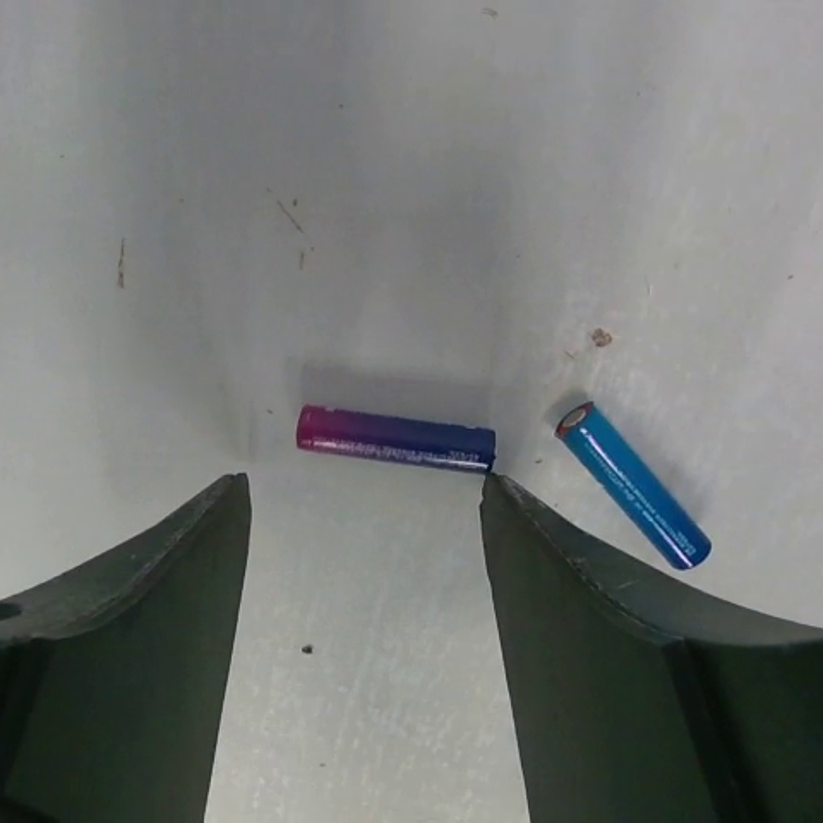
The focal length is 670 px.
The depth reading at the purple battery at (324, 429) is 14.5 cm.
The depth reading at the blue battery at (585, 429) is 14.0 cm.
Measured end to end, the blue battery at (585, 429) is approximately 4.4 cm.
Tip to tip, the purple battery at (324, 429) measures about 4.3 cm.
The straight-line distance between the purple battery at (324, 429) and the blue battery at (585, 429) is 5.5 cm.
